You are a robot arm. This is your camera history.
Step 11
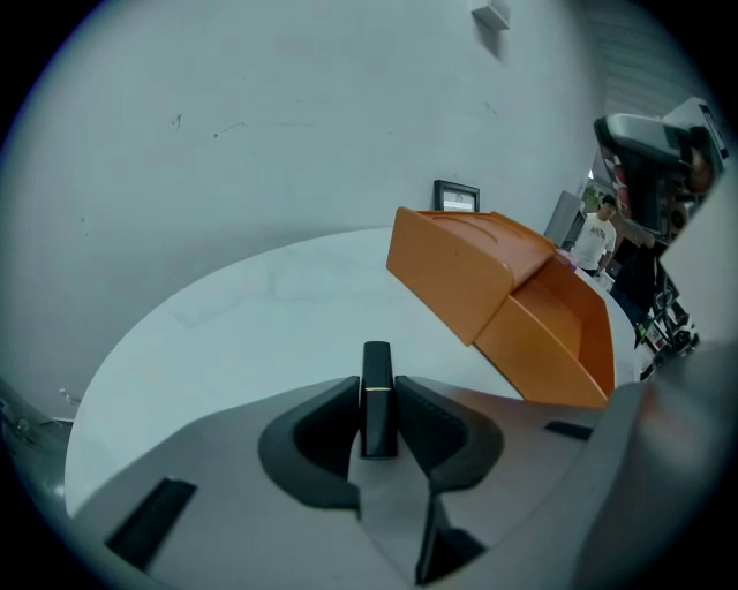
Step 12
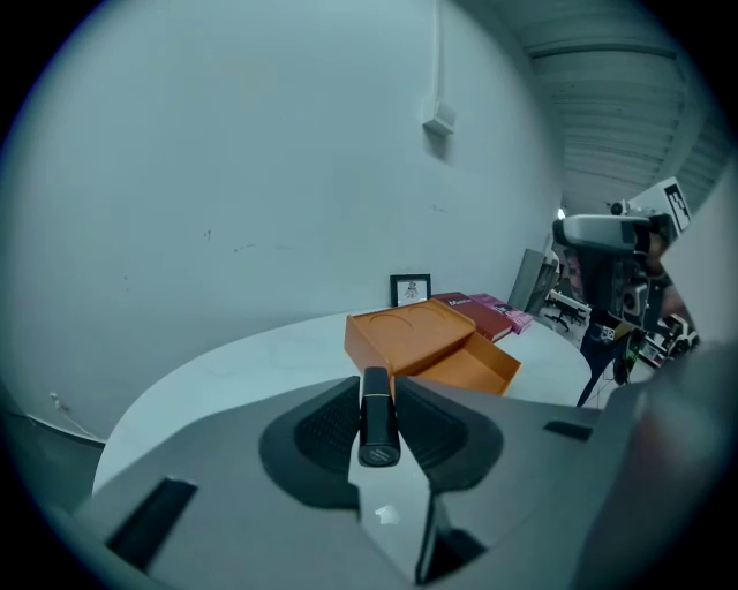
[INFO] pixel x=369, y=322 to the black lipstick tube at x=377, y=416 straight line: 23.9 centimeters
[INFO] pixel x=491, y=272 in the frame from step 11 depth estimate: 11.3 centimeters
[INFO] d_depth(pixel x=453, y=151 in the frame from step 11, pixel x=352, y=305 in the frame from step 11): 11.2 centimeters
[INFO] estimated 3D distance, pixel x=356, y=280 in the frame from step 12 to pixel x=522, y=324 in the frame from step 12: 55.1 centimeters
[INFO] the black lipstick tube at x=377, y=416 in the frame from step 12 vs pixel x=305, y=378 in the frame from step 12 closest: the black lipstick tube at x=377, y=416 in the frame from step 12
